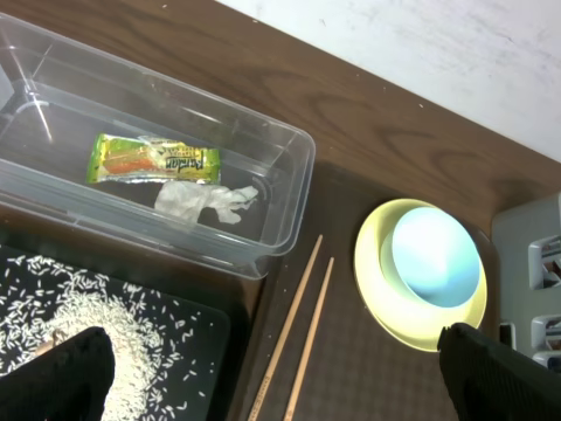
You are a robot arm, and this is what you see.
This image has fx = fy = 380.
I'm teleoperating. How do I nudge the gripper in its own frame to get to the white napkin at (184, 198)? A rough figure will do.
92 millimeters left, 87 millimeters down and 284 millimeters forward
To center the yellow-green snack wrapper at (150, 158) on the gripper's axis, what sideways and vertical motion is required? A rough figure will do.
133 millimeters left and 57 millimeters down
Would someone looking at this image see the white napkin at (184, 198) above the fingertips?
yes
